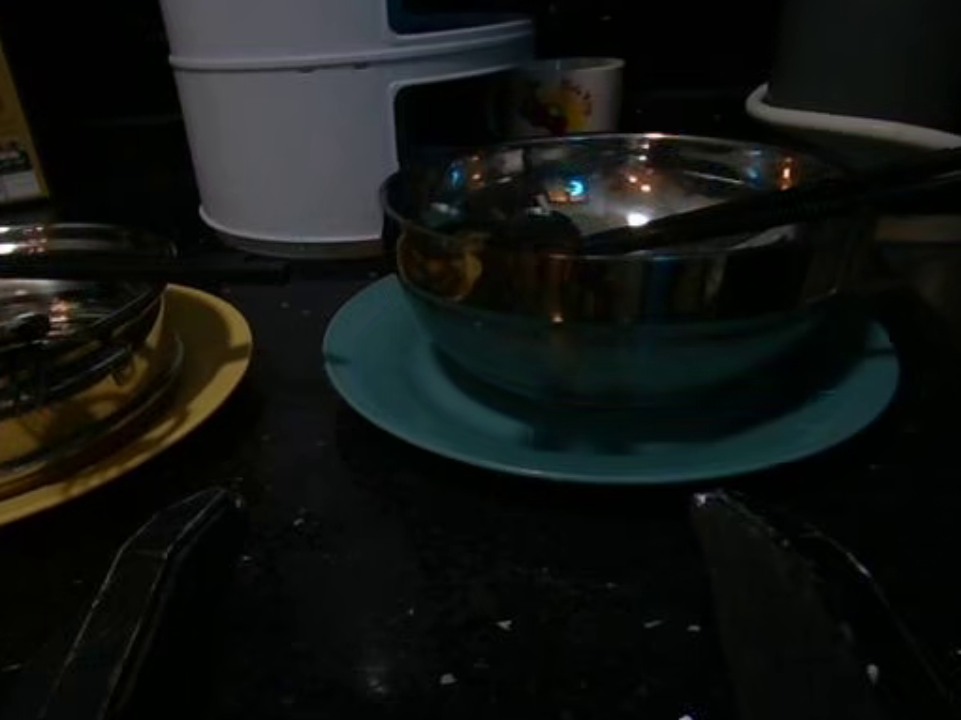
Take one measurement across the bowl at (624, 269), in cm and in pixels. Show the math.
True span ≈ 14.4 cm
Edge pixels: (400, 278), (857, 260)
Span in pixels = √((857 − 400)² + (278 − 260)²) = 457 px
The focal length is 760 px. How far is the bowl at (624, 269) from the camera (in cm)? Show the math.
Depth = focal length × true span / span in pixels = 760 × 14.4 / 457 = 23.9 cm
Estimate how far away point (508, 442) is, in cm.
26.2
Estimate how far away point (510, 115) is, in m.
0.556
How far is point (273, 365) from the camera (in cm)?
33.3
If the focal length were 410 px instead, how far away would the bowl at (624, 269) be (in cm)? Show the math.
Depth = focal length × true span / span in pixels = 410 × 14.4 / 457 = 12.9 cm
